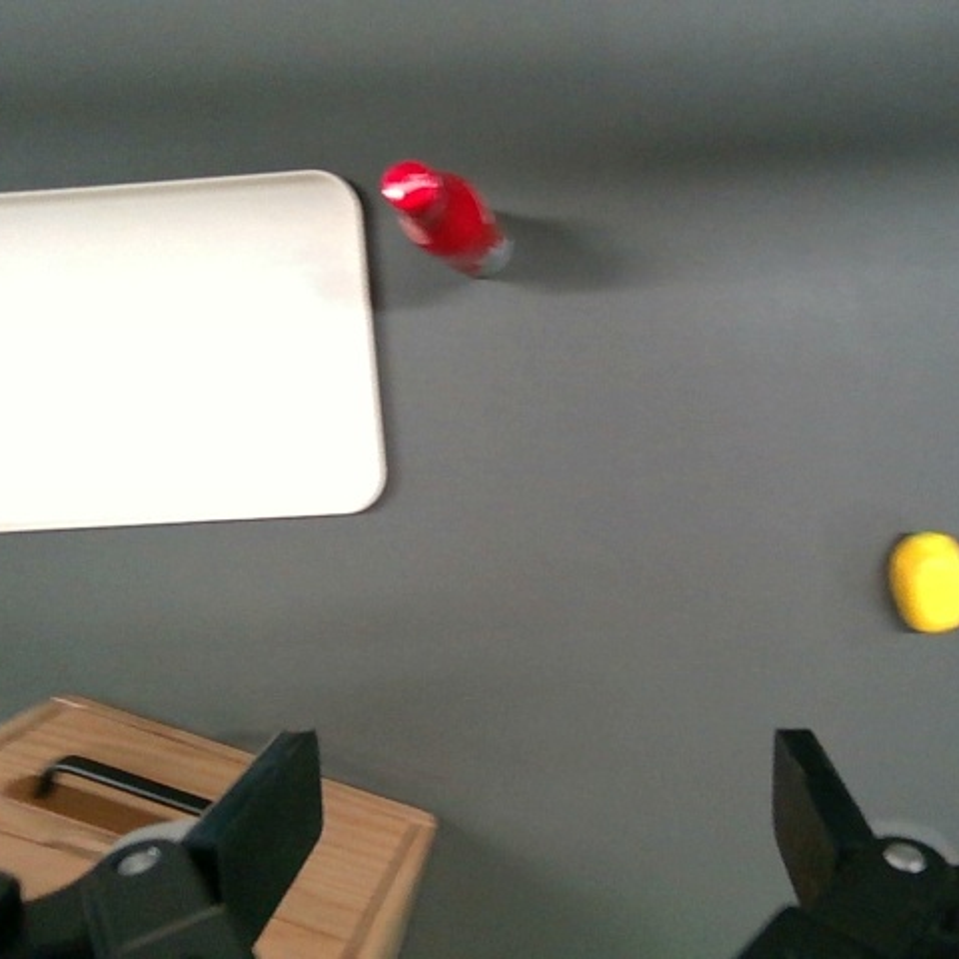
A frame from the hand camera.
Quick one: is the red cap under 2.5 inches wide? Answer: Yes
i need the depth for the red cap
Tell me briefly. Answer: The camera sees the red cap at a depth of 16.3 inches.
